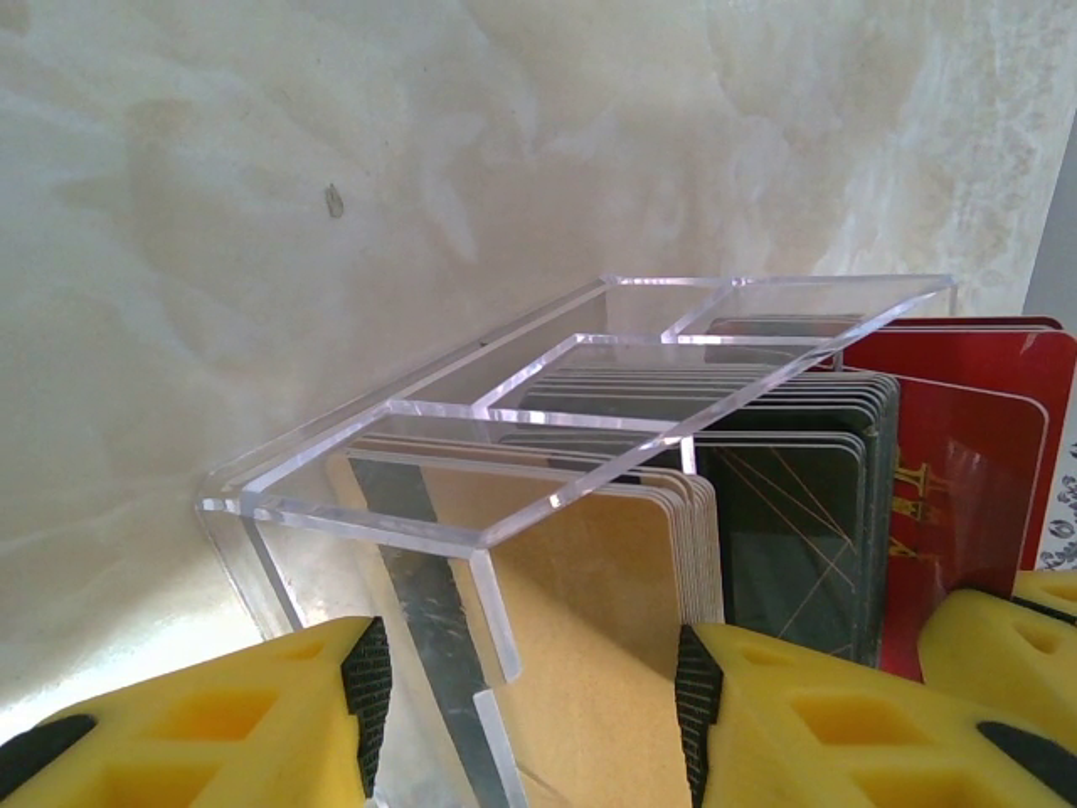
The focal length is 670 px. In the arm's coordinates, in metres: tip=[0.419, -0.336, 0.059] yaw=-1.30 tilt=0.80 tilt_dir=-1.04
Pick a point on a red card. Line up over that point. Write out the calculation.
Red card: at (1022, 362)
Spot straight below the gripper: (493, 626)
Offset right in the picture: about 0.065 m
Offset up in the picture: about 0.038 m
Picture right, in the arm's axes = (cos(yaw), sin(yaw)) = (cos(-1.30), sin(-1.30)) = (0.267, -0.964)
Picture up, in the arm's axes = (-sin(yaw), cos(yaw)) = (0.964, 0.267)
Move = offset right * picture right + offset up * picture up = 0.065 * (0.267, -0.964) + 0.038 * (0.964, 0.267) = (0.054, -0.053) m
Goal = tip + move = (0.419, -0.336) + (0.054, -0.053) = (0.473, -0.389) m
Distance to move = sqrt(0.054^2 + (-0.053)^2) = 0.076 m
Already lined up (within 0.02 m)? 0.076 >= 0.02, so no
